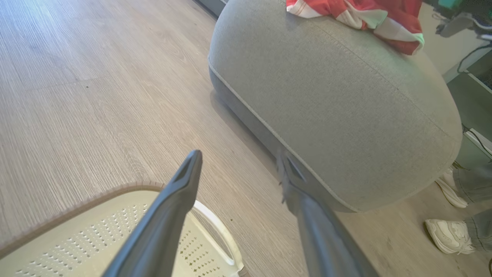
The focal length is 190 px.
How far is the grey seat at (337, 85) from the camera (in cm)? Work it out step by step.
Physical size ≈ 27.6 cm
Opposite edges: (289, 150), (374, 36)
Apparent size = √((374 − 289)² + (150 − 36)²) = 142 px
Distance from the camera = focal length × physical size ÷ apparent size = 190 × 27.6 ÷ 142 = 36.9 cm
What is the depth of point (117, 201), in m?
0.222
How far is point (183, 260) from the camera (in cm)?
31.1
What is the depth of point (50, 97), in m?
0.408
